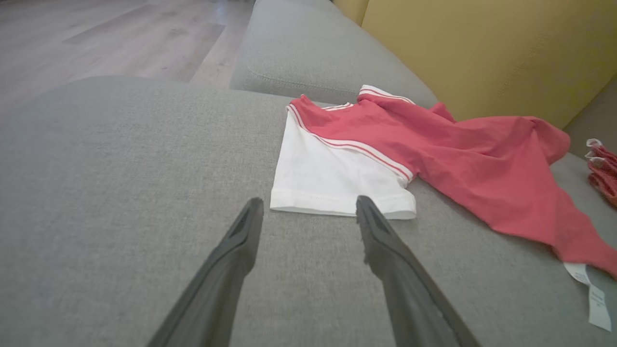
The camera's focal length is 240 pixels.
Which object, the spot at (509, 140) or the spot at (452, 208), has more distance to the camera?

The spot at (509, 140).

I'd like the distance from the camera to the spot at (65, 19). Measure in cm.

138.5 cm.

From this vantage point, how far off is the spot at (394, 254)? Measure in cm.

7.4 cm.

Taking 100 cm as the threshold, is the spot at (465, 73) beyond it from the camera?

No.

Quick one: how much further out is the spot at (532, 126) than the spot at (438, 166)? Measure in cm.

8.9 cm.

